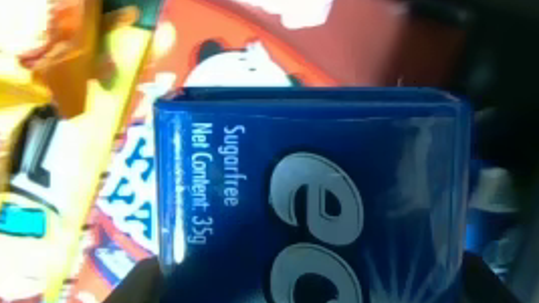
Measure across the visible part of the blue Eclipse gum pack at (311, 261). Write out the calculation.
Real size ≈ 3.5 cm
Edge pixels: (162, 261), (459, 261)
Size in pixels = 459 - 162 = 297 px
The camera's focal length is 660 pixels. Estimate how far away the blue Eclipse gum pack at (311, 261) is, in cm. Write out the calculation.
Depth = focal length · real size / size in pixels = 660 · 3.5 / 297 = 7.8 cm
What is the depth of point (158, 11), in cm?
16.5
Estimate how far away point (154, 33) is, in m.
0.165
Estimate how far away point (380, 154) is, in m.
0.073
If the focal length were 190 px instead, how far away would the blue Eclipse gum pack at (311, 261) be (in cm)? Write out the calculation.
Depth = focal length · real size / size in pixels = 190 · 3.5 / 297 = 2.2 cm
